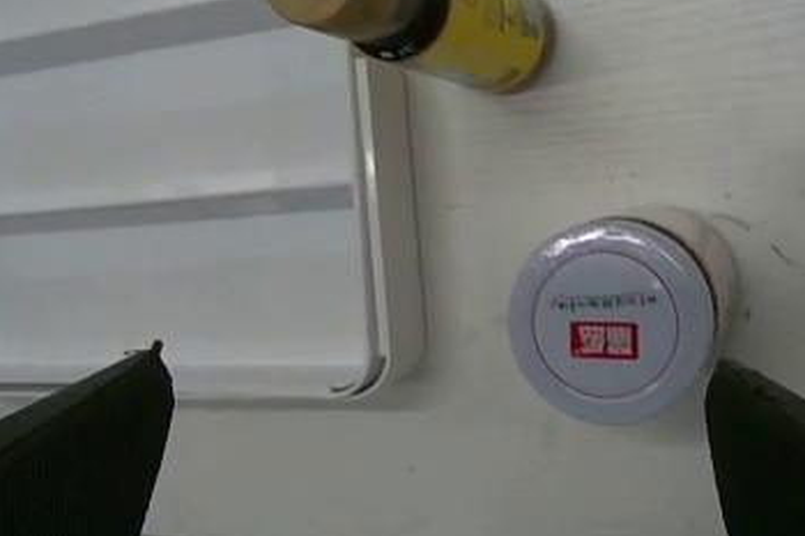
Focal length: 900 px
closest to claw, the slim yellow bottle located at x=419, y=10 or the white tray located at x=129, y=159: The slim yellow bottle.
